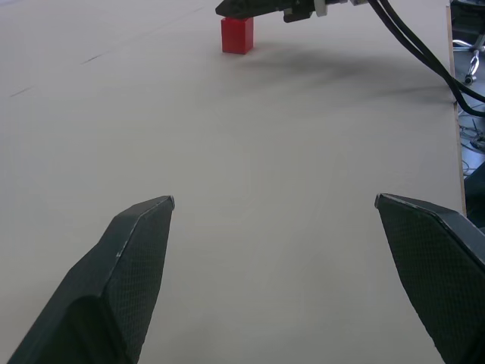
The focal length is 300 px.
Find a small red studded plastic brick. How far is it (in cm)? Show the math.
Pixel: (238, 30)
Edges: (237, 19), (237, 53)
Size in pixels = 53 − 19 = 34 px
Actual size ≈ 3.6 cm
Depth = focal length × actual size ÷ size in pixels = 300 × 3.6 ÷ 34 = 31.8 cm
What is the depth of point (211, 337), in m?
0.085
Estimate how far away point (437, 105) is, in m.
0.272
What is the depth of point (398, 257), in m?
0.088
